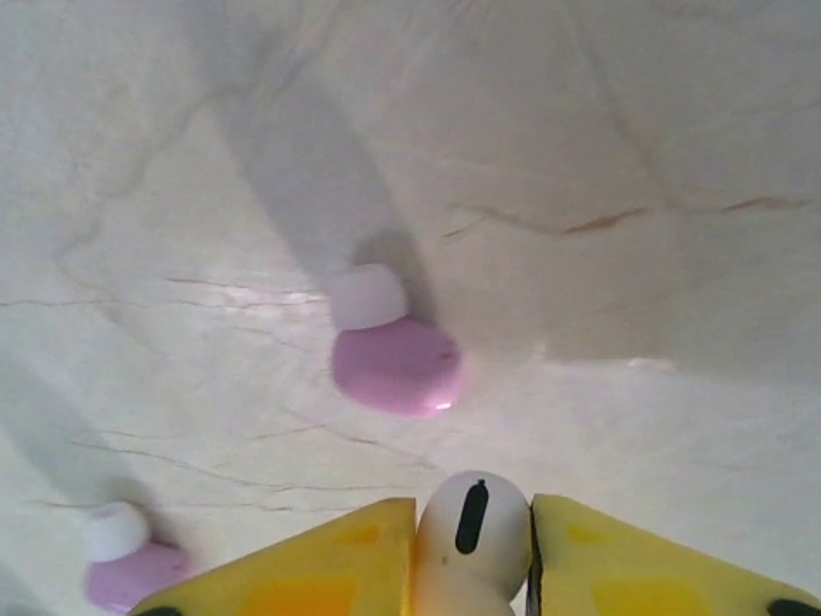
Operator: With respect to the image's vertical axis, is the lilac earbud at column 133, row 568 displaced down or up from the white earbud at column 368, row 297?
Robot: Down
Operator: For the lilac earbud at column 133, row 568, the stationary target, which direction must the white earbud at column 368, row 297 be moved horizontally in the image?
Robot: Left
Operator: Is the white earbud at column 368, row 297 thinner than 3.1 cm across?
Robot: Yes
